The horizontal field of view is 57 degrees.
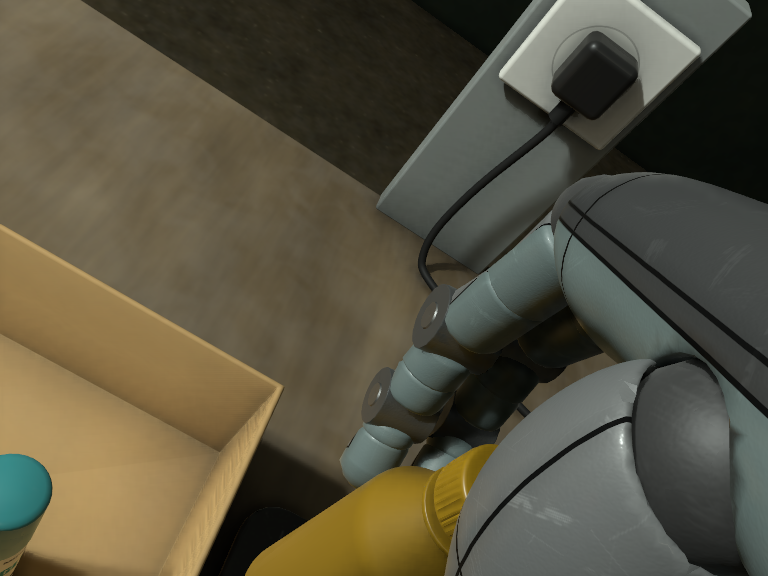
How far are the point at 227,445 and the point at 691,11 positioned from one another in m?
0.347

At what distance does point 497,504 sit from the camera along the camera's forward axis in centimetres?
9.6

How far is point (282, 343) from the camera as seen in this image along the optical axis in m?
0.433

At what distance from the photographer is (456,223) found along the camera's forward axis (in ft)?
1.764

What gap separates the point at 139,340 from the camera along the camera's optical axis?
32.1 centimetres

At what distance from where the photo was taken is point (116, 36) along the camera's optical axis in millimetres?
509

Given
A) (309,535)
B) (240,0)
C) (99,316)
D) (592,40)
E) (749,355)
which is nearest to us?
(749,355)

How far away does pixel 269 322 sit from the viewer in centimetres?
43.7

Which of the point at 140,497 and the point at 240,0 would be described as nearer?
the point at 140,497

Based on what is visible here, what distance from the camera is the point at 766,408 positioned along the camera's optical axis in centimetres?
7.3

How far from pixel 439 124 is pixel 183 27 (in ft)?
4.550

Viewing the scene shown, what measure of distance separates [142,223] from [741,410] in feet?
1.322

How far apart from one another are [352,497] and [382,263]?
0.337 metres

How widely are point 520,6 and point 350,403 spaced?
84.27 inches

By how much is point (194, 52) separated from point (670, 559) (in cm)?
173.5

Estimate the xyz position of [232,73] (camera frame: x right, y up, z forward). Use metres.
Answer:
(-0.358, 0.508, 1.674)

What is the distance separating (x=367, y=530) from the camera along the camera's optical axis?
17.6cm

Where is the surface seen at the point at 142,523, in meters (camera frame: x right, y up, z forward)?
(-0.113, -0.110, 0.331)

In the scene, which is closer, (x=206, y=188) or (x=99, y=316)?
(x=99, y=316)

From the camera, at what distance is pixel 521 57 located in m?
0.430

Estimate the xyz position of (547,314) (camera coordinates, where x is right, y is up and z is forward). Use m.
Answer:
(0.037, -0.006, 0.162)

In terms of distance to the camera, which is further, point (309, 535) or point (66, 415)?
point (66, 415)

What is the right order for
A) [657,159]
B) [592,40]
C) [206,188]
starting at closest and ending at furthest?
[592,40] < [206,188] < [657,159]
